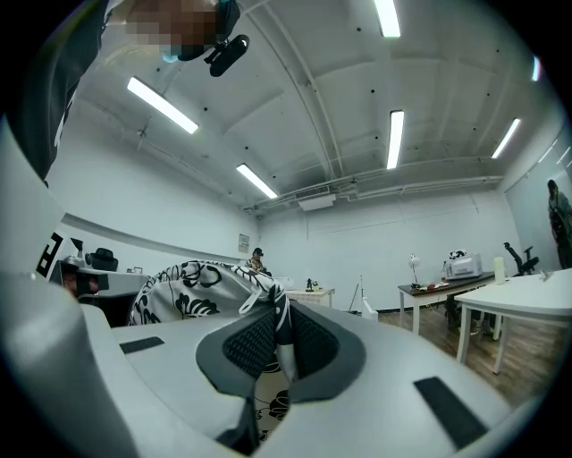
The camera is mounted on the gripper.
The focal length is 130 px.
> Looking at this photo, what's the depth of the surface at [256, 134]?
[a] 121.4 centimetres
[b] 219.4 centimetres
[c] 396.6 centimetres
[b]
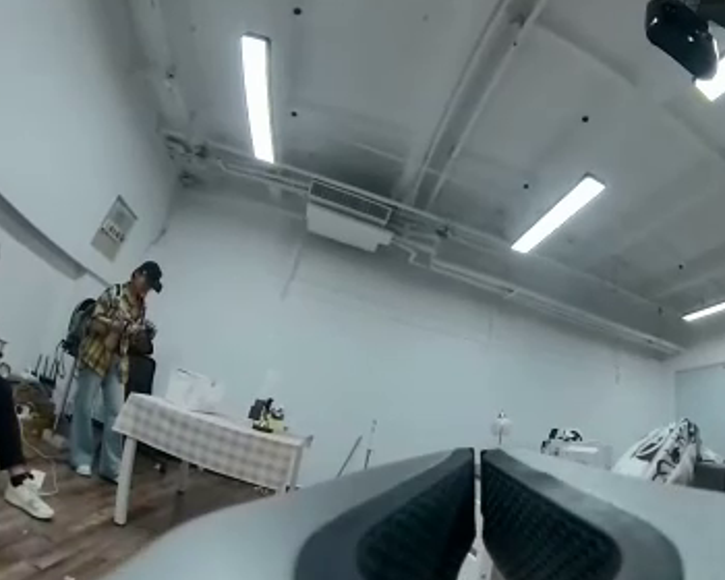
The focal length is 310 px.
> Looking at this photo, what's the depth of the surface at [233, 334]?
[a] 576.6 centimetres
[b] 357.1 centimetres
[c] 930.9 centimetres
[b]
